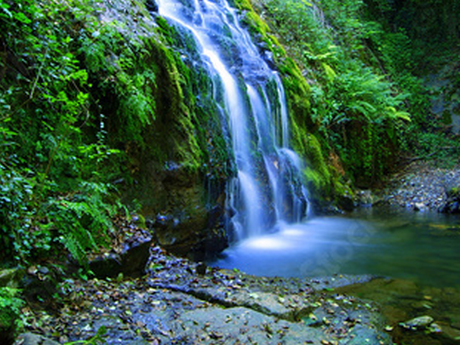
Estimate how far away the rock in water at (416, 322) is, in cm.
378.4
